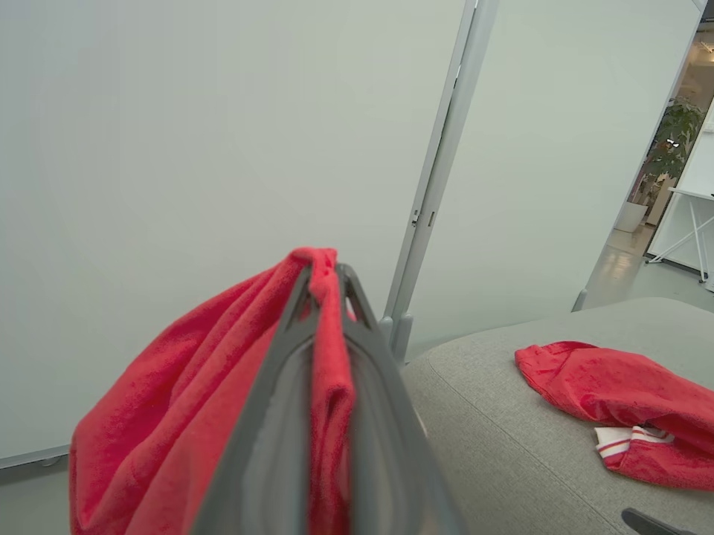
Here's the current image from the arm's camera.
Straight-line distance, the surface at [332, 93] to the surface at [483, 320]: 80.7 centimetres.
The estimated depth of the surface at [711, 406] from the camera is 40.5 centimetres.
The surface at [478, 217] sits 90.5 centimetres from the camera.
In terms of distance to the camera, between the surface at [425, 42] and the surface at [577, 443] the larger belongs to the surface at [425, 42].
